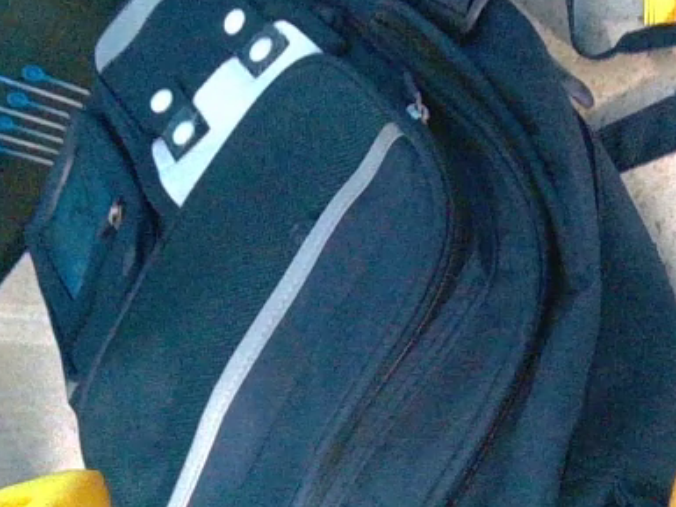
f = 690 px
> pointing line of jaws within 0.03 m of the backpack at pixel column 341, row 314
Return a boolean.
false
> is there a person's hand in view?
No, no hand visible.
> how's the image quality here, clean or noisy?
It's grainy and a bit soft, with visible noise in the dark areas.
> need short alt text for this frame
Close-up of a dark backpack with a curved grey stripe, lying on a pale surface.
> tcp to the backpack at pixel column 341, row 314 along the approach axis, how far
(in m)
Estimated 0.141 m.
